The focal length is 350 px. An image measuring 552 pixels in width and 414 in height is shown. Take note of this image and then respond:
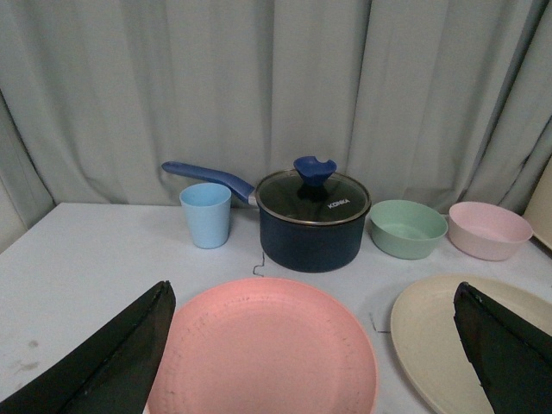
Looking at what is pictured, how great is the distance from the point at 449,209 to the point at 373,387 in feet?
1.37

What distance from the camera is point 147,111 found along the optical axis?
20.90 inches

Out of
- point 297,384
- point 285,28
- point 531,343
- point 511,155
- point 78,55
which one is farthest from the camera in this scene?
point 511,155

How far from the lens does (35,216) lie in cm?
60.4

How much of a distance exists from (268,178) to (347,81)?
0.611 feet

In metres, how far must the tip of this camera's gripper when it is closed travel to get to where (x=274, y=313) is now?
0.34

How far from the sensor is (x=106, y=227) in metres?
0.59

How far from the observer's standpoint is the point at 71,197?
0.64m

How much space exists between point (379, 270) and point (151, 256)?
34.7cm

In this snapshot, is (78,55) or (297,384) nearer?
(297,384)

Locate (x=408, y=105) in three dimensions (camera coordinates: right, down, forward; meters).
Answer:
(0.199, -0.160, 0.514)

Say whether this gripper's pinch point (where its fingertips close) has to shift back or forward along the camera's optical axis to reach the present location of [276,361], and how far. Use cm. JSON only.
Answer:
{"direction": "forward", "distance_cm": 27.0}

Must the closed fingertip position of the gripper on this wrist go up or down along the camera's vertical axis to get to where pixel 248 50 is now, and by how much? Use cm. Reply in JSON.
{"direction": "up", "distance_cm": 24.7}

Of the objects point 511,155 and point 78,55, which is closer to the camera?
point 78,55

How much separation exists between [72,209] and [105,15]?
352mm

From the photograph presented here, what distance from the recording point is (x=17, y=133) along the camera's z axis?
0.56 metres

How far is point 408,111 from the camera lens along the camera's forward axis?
51.9 cm

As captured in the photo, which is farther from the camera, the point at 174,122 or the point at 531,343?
the point at 174,122

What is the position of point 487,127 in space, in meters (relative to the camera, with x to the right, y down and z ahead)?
(0.337, -0.135, 0.543)

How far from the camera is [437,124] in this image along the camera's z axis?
1.781 ft

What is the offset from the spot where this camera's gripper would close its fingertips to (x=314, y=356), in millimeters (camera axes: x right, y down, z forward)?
(33, 136, 273)

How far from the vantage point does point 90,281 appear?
1.580 feet

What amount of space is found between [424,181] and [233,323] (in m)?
0.41

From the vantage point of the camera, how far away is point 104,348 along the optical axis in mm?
72

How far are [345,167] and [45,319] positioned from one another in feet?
1.58

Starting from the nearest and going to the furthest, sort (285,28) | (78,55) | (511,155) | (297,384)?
(297,384)
(285,28)
(78,55)
(511,155)

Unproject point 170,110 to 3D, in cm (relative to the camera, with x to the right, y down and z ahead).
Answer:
(-16.3, -15.7, 53.3)
